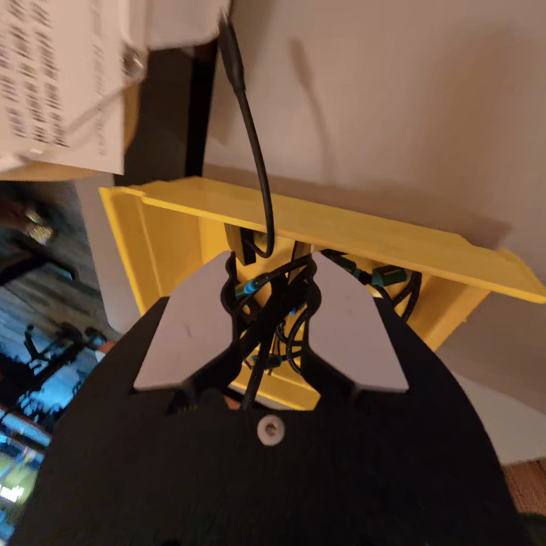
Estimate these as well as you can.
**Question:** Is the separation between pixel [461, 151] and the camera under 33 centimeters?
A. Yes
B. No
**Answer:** A. Yes

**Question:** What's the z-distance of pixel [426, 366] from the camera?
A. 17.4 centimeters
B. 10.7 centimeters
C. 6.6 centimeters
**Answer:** C. 6.6 centimeters

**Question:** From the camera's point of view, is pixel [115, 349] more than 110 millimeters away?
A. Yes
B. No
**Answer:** B. No

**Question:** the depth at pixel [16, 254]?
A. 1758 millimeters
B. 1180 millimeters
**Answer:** A. 1758 millimeters

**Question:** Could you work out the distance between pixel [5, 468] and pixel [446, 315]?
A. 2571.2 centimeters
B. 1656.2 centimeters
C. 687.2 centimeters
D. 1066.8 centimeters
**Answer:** C. 687.2 centimeters

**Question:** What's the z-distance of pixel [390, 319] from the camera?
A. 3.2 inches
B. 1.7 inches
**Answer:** A. 3.2 inches

